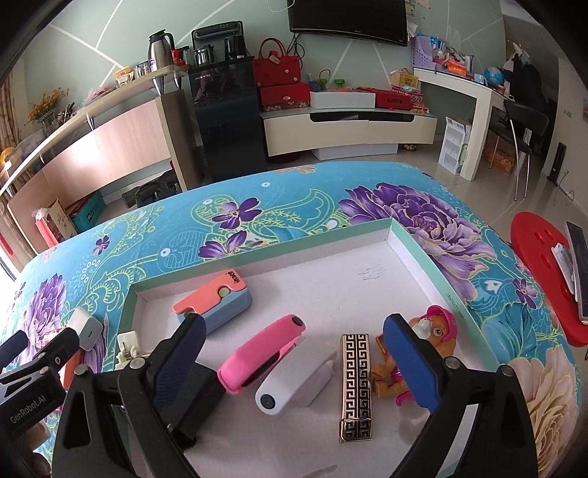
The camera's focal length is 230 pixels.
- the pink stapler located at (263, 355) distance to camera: 120 mm.
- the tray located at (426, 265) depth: 182 mm.
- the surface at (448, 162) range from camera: 1263 mm.
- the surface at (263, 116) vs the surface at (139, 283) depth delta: 873 mm.
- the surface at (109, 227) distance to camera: 303 mm.
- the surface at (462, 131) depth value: 1019 mm.
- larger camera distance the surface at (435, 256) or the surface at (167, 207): The surface at (167, 207).
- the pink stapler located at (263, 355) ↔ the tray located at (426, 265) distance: 161 mm.
